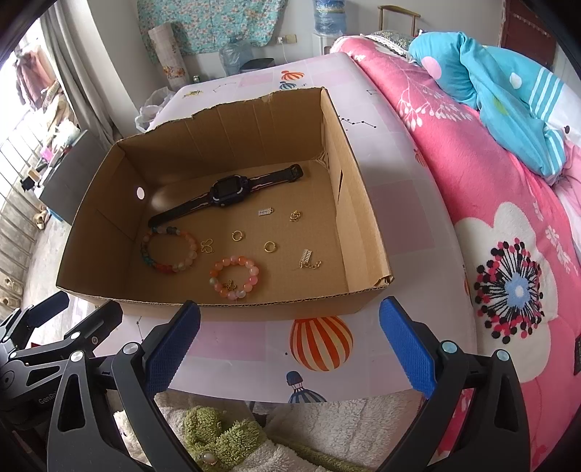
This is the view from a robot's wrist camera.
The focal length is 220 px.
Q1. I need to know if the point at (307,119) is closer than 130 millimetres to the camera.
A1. Nope.

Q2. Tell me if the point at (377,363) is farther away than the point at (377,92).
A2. Nope.

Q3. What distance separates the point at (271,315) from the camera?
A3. 175 millimetres.

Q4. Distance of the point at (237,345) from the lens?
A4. 202 millimetres.

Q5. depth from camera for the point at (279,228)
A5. 254 millimetres.

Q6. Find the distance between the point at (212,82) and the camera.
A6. 532 millimetres.

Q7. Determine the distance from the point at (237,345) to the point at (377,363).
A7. 138 millimetres.

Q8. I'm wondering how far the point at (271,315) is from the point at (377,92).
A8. 455 millimetres.

